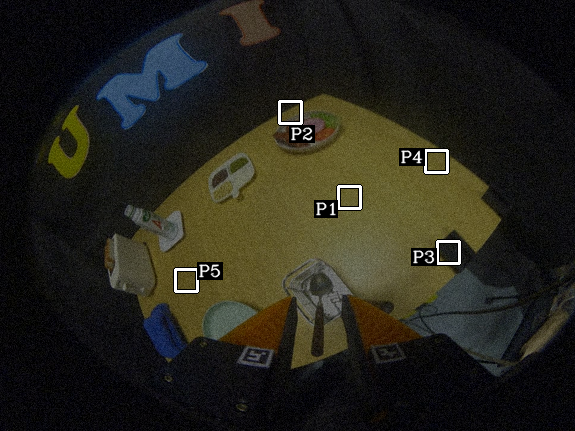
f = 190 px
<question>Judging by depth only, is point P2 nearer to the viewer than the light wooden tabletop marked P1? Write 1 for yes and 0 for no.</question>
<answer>0</answer>
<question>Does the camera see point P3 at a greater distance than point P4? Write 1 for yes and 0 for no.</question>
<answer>0</answer>
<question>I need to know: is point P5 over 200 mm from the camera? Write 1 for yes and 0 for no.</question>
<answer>1</answer>
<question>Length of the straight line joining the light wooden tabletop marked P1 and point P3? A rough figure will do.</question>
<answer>~252 mm</answer>
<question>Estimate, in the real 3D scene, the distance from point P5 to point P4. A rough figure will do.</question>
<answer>~770 mm</answer>
